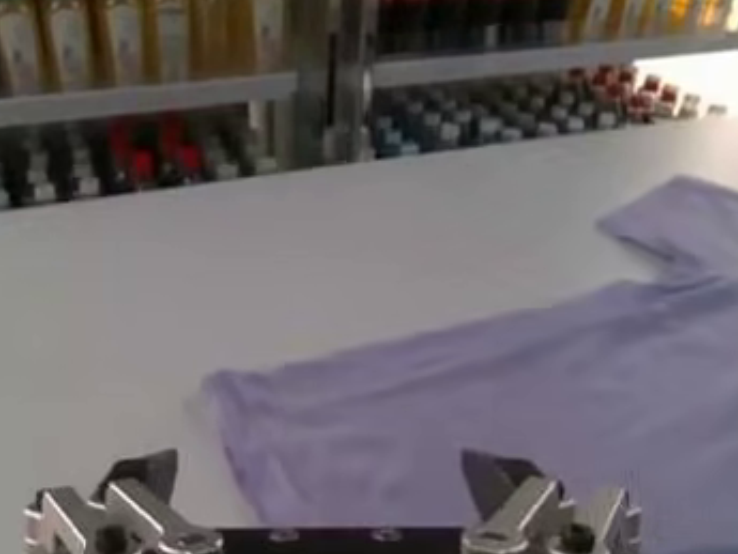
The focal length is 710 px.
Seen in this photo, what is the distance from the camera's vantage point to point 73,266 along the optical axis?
0.461 m

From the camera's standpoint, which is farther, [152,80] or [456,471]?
[152,80]

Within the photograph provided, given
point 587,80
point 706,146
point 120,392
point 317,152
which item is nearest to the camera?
point 120,392

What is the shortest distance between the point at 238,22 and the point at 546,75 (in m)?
0.827

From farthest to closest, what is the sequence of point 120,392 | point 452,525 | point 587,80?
point 587,80
point 120,392
point 452,525

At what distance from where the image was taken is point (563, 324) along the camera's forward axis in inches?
18.00

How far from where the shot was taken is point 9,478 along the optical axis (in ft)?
1.013

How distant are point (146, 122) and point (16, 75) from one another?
27.3cm

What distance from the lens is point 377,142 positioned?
4.350ft

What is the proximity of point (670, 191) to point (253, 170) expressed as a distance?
2.282 ft

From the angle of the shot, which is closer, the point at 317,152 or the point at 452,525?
the point at 452,525

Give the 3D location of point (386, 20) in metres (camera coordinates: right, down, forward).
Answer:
(0.023, -0.412, 1.156)

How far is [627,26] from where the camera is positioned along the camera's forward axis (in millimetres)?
1363

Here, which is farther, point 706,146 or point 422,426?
point 706,146

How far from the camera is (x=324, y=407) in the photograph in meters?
0.373

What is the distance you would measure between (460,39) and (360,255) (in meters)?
0.840

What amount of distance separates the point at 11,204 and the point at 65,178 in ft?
0.303

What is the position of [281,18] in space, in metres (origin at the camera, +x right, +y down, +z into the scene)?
(-0.135, -0.388, 1.060)

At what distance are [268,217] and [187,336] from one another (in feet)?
0.525

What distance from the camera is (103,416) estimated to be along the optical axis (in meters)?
0.348

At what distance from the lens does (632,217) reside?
23.39 inches

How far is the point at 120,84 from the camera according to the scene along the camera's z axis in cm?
99.7

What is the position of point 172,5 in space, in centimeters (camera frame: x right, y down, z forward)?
(-28.2, -38.6, 98.4)
